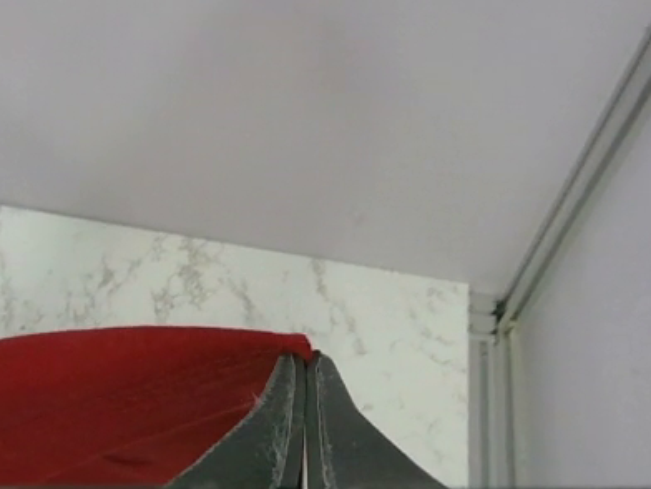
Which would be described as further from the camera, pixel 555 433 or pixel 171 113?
pixel 171 113

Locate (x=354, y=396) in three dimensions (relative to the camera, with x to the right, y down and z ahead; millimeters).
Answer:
(32, 170, 719)

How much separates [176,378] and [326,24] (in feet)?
1.679

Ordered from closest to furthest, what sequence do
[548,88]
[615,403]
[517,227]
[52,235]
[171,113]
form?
[615,403]
[548,88]
[171,113]
[517,227]
[52,235]

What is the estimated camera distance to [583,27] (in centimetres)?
57.3

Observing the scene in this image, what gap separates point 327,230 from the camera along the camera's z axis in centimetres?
80.3

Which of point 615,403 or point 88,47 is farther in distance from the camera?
point 88,47

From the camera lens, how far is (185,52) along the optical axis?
0.643 meters

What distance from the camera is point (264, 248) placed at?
845 millimetres

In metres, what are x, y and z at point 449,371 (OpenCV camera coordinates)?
(0.144, 0.148, 0.753)

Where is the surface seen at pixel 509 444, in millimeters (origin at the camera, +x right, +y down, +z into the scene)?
(211, 230, 737)

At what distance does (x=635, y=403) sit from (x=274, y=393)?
49.0 cm

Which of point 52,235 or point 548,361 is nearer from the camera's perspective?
point 548,361

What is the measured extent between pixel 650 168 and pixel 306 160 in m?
0.342

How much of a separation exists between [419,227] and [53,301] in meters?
0.442

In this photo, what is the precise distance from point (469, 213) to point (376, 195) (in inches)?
4.31

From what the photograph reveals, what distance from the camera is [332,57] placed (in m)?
0.625

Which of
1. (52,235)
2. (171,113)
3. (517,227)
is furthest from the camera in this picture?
(52,235)

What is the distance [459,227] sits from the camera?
77.1 cm

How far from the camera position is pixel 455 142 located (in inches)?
26.83

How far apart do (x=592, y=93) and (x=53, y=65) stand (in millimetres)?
535

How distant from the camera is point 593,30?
574mm

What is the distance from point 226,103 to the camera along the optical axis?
683 mm
